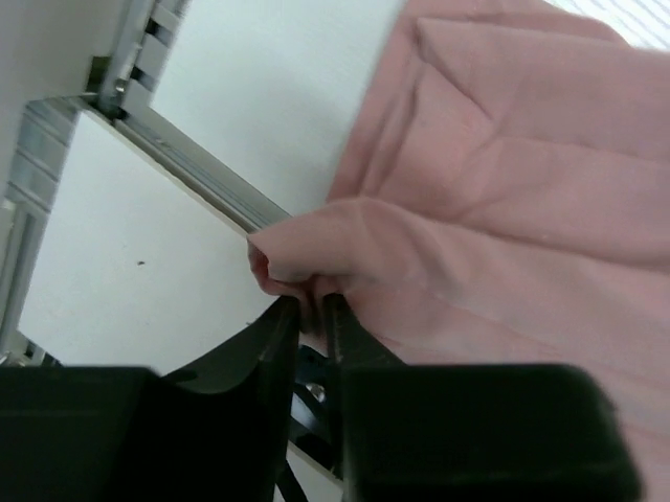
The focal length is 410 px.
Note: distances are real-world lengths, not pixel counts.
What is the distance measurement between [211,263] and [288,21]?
0.477 ft

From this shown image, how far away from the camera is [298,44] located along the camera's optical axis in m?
0.199

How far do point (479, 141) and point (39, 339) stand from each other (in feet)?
1.247

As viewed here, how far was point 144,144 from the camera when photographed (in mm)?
267

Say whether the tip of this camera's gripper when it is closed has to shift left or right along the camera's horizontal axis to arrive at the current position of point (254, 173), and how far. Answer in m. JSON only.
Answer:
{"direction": "left", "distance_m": 0.036}

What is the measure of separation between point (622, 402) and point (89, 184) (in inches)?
12.78

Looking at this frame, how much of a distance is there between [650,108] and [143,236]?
0.273m

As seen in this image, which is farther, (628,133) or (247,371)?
(628,133)

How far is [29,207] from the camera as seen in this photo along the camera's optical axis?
29.8 centimetres

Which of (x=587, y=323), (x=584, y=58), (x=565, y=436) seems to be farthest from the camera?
(x=587, y=323)

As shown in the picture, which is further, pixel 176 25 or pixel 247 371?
pixel 176 25

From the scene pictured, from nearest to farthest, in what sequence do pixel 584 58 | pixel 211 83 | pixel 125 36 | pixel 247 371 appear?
pixel 247 371
pixel 584 58
pixel 211 83
pixel 125 36

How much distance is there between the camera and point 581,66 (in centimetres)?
15.7

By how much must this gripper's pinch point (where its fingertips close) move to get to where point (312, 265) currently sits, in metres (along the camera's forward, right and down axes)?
(0.004, 0.000, -0.013)

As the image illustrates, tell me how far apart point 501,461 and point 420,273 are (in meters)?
0.153

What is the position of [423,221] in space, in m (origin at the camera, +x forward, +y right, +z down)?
(0.176, 0.041, -0.014)

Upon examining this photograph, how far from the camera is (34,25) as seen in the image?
0.224 m

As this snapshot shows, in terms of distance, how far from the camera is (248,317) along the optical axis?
0.272m

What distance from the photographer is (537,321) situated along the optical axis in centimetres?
18.2

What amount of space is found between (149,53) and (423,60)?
166 millimetres

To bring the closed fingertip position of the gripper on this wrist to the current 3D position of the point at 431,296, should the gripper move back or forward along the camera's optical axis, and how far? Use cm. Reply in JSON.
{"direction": "forward", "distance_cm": 3.6}

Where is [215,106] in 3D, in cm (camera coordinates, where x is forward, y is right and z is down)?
(22.5, -6.2, -8.2)

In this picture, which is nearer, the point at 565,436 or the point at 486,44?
the point at 565,436

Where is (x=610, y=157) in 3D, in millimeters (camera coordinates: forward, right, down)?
(165, 115, -40)

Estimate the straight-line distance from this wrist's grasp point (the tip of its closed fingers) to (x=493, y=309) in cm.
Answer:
8.6

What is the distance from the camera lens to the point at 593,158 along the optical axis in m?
0.167

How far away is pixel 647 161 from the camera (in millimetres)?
162
